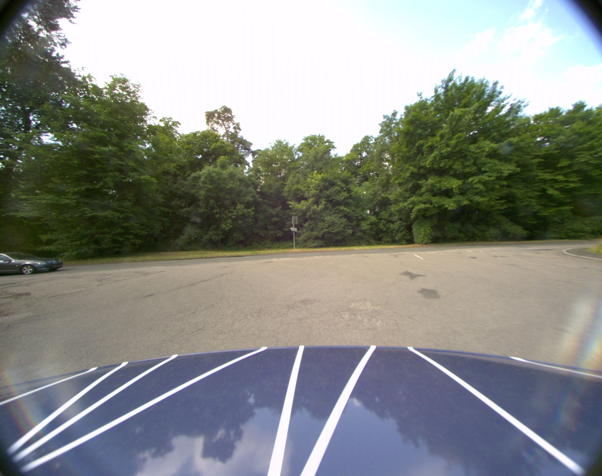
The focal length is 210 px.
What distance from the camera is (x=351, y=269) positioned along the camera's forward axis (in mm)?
9987

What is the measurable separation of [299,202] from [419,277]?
26.1 metres

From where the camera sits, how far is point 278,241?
34.2m

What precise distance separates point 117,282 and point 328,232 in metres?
21.8

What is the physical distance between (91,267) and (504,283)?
2478cm

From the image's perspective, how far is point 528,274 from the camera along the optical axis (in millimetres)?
7726

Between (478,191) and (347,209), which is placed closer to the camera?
(478,191)

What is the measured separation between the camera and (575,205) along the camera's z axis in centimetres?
2678

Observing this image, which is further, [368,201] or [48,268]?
[368,201]

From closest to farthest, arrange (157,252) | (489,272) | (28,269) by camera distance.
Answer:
1. (489,272)
2. (28,269)
3. (157,252)

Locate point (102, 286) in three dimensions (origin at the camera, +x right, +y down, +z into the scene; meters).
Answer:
(-8.73, 2.03, 9.23)

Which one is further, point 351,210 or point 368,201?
point 368,201

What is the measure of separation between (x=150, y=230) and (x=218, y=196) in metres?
9.19

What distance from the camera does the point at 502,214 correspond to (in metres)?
30.3

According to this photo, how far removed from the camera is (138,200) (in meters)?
23.7

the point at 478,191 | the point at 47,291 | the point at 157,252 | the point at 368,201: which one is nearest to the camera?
the point at 47,291

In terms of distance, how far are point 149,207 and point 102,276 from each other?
48.2ft

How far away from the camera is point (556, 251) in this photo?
1670cm

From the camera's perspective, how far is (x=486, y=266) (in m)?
10.1

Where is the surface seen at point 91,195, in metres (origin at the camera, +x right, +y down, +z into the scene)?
(-19.33, -4.10, 19.36)

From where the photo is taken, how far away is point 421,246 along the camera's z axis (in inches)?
1004

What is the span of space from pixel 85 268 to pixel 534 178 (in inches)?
1880

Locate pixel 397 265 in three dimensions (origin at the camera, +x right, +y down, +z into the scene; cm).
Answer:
(489, 129, 1091)
